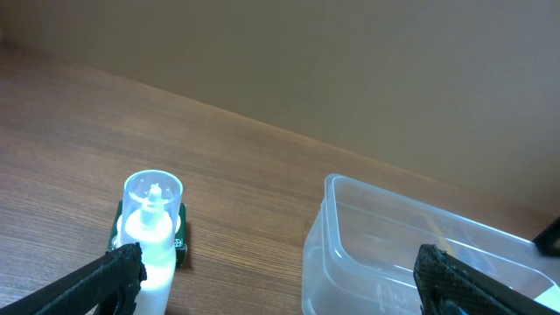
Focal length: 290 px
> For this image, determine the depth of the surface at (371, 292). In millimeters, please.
It's roughly 225 mm from the lens.
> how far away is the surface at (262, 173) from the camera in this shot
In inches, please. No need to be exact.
It's roughly 18 in from the lens.
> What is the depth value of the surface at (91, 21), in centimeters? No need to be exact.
53 cm, roughly.
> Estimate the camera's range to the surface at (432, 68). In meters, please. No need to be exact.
Looks like 0.55 m.
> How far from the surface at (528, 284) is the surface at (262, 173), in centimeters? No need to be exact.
Around 36 cm.
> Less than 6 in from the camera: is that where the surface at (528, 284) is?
No
